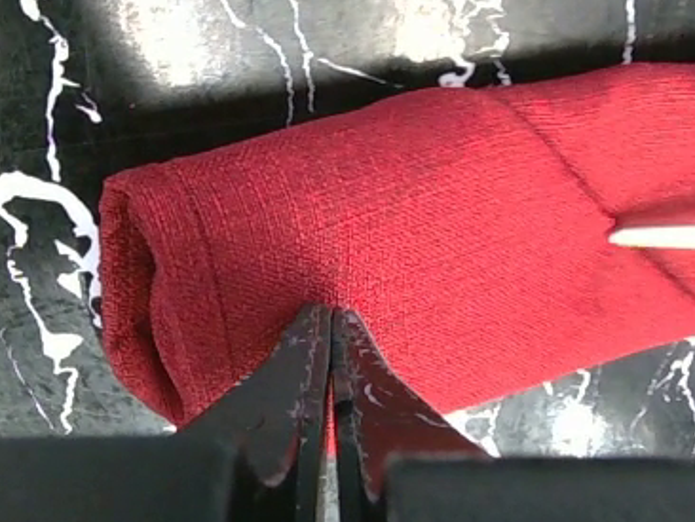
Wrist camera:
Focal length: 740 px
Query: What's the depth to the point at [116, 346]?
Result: 15.3 cm.
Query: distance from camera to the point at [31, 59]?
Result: 13.4 cm.
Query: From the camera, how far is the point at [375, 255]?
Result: 14.7 cm.
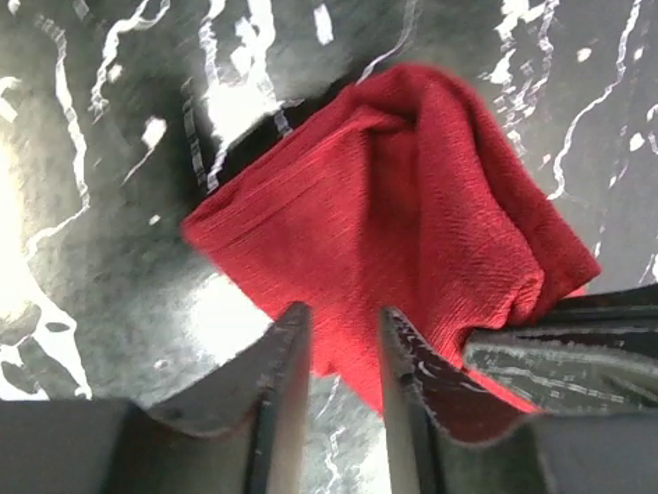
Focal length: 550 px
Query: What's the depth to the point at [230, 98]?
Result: 16.2 cm.
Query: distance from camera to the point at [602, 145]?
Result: 21.4 cm.
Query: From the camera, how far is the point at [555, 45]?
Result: 19.2 cm.
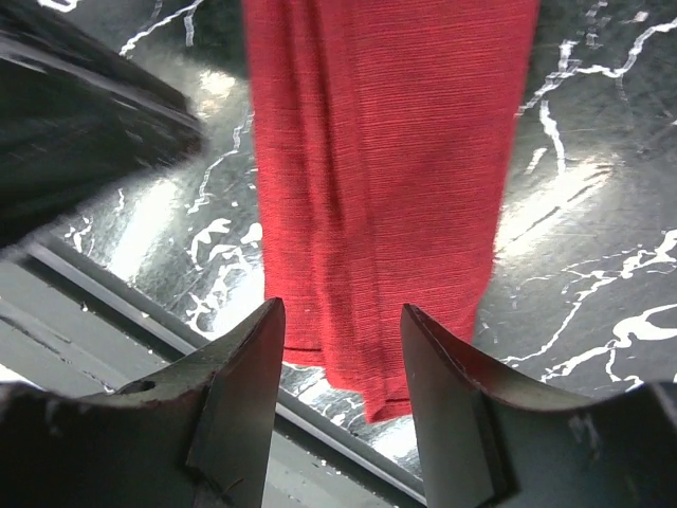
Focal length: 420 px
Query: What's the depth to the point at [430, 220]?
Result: 16.5 cm.
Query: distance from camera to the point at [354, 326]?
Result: 18.9 cm.
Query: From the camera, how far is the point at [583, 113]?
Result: 14.6 cm.
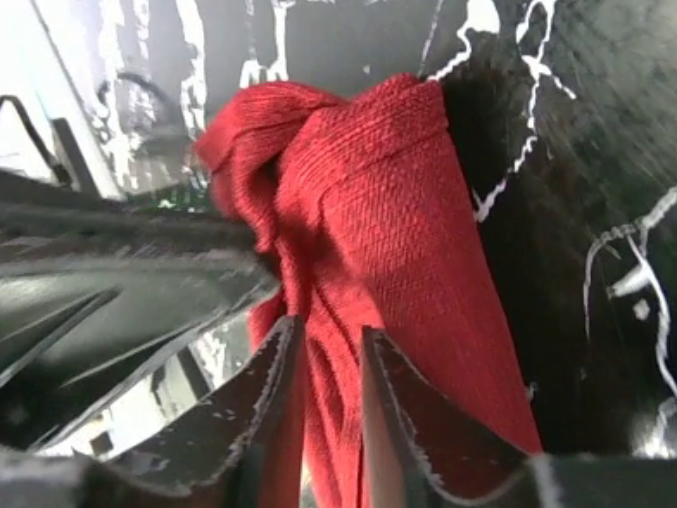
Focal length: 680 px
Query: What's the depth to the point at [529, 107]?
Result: 11.4 cm.
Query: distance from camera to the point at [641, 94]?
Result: 9.6 cm.
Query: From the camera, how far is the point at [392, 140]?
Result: 12.3 cm.
